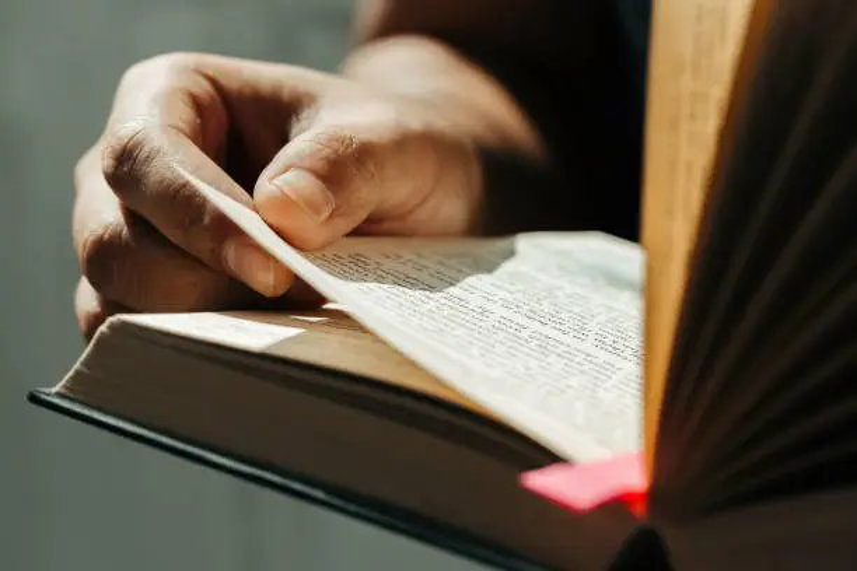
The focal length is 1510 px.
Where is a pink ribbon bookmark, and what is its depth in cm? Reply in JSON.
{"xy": [593, 483], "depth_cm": 33.2}
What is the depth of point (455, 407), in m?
0.360
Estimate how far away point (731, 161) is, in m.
0.332
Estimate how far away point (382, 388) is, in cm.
36.7
